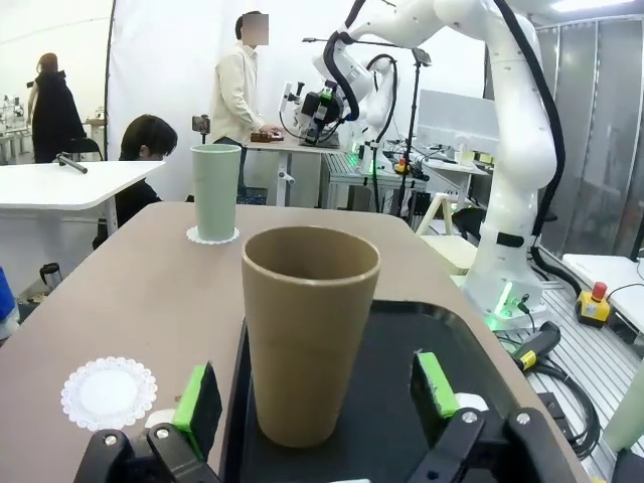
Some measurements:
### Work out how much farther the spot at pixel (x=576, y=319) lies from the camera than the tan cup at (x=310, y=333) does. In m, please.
0.52m

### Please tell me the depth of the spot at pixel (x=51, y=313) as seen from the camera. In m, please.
0.36m

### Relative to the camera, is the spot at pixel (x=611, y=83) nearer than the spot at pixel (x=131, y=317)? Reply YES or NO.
NO

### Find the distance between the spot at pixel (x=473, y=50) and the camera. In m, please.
2.72m

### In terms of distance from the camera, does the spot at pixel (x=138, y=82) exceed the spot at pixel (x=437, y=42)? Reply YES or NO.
NO

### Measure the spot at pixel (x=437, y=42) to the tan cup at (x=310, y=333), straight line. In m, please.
3.18m

